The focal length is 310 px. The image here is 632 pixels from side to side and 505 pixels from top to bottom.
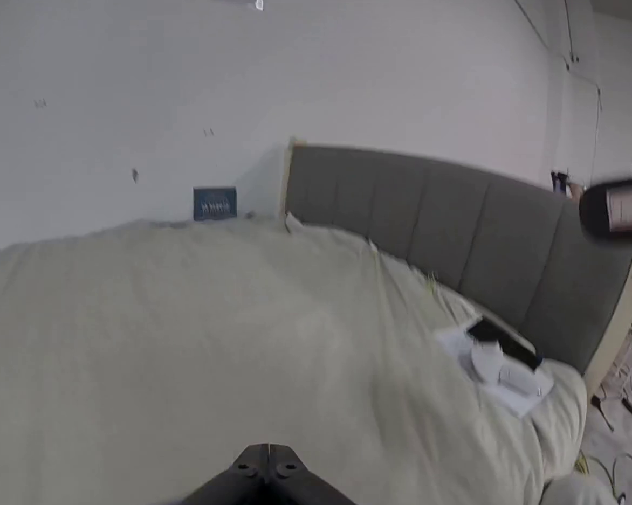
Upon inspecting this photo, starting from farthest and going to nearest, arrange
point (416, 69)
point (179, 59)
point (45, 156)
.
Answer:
point (416, 69) > point (179, 59) > point (45, 156)

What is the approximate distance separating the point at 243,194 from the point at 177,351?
964 millimetres

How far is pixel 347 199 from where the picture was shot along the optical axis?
942 mm

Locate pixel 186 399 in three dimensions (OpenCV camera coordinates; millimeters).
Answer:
(-140, 158, 285)

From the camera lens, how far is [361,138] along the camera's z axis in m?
1.53

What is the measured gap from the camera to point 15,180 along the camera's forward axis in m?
0.67

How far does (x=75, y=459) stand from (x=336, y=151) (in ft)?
3.30

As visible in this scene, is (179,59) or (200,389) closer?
(200,389)

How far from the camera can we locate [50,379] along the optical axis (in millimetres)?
245

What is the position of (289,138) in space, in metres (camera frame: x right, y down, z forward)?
(-0.102, -0.499, 1.288)

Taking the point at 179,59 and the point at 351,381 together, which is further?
the point at 179,59

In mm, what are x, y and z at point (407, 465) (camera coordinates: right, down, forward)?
(103, 209, 253)

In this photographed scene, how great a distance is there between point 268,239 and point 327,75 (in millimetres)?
926

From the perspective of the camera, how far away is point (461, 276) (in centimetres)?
64.2

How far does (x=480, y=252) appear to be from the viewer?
0.60 meters

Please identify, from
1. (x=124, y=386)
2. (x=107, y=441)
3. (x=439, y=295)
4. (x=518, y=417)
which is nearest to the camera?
(x=107, y=441)

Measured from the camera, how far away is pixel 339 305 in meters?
0.54

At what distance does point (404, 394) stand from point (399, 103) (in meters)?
1.67

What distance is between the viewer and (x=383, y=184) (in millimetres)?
827

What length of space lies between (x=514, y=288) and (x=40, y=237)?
4.474 ft

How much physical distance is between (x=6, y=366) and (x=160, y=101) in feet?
3.24

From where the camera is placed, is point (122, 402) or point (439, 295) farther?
point (439, 295)

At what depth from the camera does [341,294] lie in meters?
0.58
